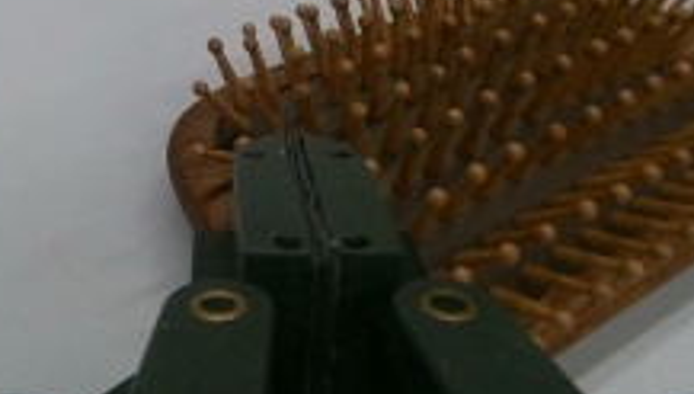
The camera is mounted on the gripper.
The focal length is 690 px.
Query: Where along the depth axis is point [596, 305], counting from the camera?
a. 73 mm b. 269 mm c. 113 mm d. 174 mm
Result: c
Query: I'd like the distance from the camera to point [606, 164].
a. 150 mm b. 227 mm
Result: a
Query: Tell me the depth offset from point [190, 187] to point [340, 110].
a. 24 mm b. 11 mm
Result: a
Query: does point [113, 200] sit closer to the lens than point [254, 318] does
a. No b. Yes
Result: a
